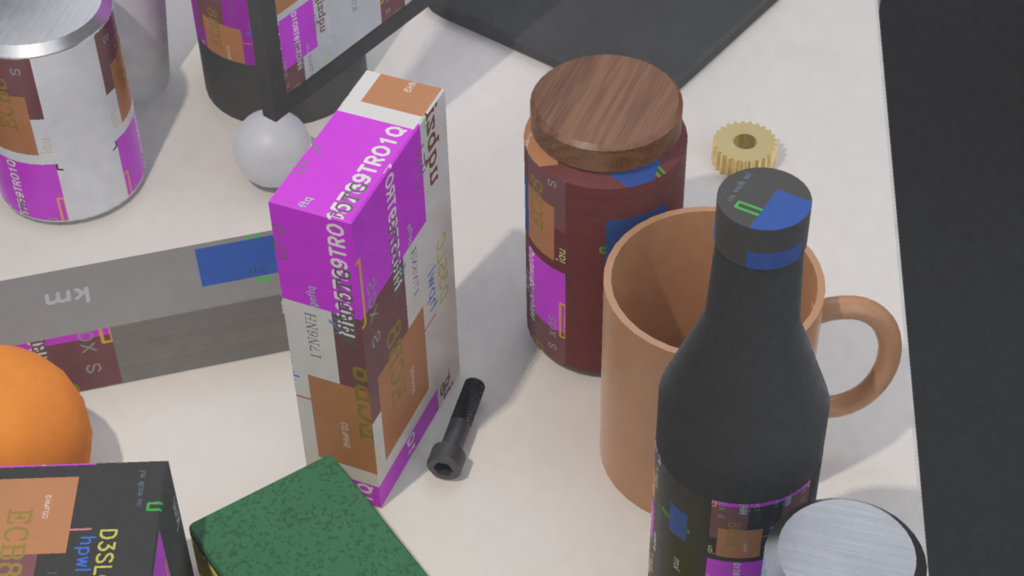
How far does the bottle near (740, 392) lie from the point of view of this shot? 620 mm or so.
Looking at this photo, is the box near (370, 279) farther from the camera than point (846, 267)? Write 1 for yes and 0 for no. 0
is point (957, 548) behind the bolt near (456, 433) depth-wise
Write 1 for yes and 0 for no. 1
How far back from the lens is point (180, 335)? Its depth is about 839 mm.
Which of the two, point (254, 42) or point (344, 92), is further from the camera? Point (344, 92), by depth.
